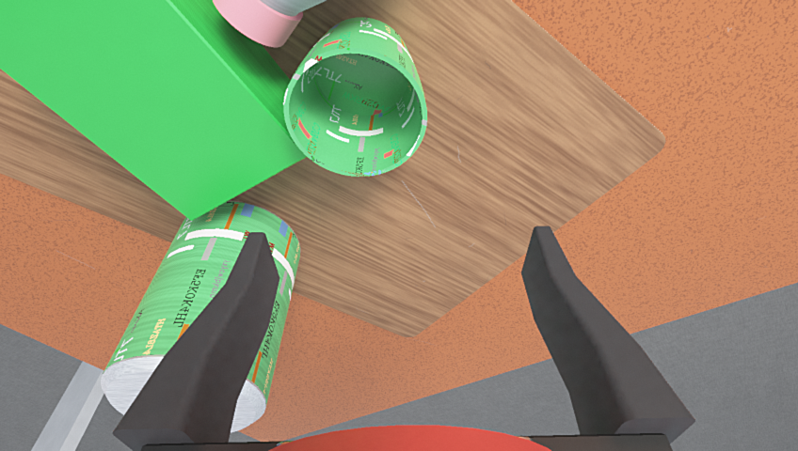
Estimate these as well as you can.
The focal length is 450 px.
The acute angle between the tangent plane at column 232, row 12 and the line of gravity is 71 deg.
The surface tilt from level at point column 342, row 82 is 0 deg.
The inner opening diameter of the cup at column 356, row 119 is 5.2 cm.
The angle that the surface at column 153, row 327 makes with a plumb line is 0 deg.
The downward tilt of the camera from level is 47 deg.
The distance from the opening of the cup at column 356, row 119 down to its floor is 4.1 cm.
